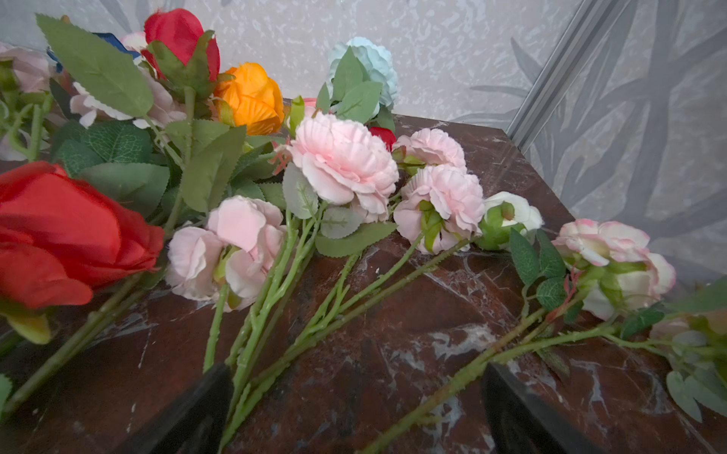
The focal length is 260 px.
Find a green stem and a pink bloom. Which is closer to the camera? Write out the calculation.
Green stem: pixel (213, 338), depth ≈ 13.9 cm
Pink bloom: pixel (440, 185), depth ≈ 20.5 cm
Depths: 13.9 < 20.5
Closer: green stem
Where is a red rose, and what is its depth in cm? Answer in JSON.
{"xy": [74, 241], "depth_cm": 10.9}
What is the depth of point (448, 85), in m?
0.405
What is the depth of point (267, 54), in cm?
36.9
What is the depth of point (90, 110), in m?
0.182
